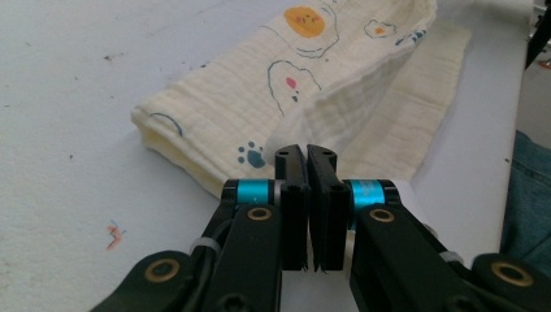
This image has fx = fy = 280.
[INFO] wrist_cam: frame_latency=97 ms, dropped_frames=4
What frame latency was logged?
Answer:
97 ms
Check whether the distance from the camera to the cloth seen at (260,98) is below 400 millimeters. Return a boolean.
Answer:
True
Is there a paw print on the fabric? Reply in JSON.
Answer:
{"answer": "yes"}
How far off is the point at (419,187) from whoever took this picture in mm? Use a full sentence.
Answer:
From the viewpoint of this photo, the point at (419,187) is 156 millimeters away.
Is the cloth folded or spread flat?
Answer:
The cloth is folded.
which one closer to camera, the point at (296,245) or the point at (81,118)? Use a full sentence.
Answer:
Weighing the point at (296,245) against the point at (81,118) for camera distance, the nearer is the point at (296,245).
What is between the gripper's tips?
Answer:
Nothing clearly visible
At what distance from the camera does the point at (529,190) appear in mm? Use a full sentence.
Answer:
The estimated depth of the point at (529,190) from the camera is 272 millimeters.
